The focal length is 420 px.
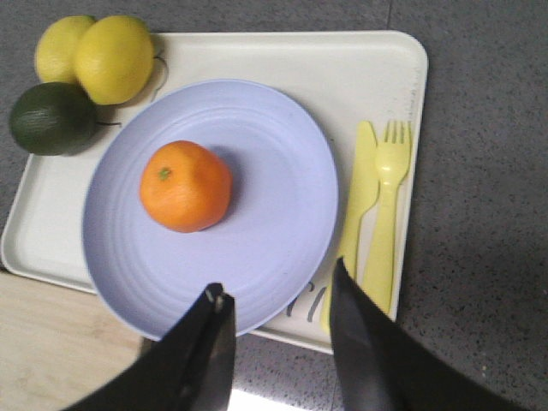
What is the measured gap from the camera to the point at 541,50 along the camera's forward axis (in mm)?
326

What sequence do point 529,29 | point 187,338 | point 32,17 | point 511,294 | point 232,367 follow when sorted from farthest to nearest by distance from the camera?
point 32,17, point 529,29, point 511,294, point 232,367, point 187,338

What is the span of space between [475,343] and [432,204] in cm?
9.9

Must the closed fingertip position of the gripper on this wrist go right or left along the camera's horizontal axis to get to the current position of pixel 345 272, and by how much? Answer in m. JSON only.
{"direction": "right", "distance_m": 0.017}

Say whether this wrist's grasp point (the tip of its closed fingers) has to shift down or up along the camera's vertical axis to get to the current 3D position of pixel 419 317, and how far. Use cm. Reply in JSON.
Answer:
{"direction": "down", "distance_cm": 5.3}

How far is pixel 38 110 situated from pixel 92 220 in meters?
0.11

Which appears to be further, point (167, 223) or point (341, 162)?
point (341, 162)

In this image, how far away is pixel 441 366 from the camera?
0.07 metres

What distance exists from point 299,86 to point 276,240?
5.52 inches

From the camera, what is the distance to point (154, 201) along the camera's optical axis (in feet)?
1.04

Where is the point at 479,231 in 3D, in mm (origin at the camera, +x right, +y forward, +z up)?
(148, 302, -26)

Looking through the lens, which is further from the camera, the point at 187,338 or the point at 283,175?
the point at 283,175

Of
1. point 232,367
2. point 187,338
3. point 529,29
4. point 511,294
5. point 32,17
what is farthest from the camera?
point 32,17

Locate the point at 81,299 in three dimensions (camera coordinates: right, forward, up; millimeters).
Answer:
(-165, 370, -90)

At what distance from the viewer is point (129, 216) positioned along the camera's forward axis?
1.255 feet

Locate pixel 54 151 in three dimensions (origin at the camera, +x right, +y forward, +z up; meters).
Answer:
(-0.207, 0.405, 0.042)

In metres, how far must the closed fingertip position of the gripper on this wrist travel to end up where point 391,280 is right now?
0.20

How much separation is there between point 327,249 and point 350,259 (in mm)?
31

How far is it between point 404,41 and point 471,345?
23.7 centimetres

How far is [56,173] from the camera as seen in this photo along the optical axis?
17.05 inches

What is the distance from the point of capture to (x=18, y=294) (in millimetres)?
390

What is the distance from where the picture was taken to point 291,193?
34.3 centimetres

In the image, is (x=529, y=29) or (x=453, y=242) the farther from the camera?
(x=529, y=29)

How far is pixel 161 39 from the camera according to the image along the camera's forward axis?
432mm

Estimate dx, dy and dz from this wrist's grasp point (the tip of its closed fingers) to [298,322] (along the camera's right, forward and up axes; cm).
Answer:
(1.7, 20.2, -6.4)

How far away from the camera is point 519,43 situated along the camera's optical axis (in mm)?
332

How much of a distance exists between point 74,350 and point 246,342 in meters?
0.15
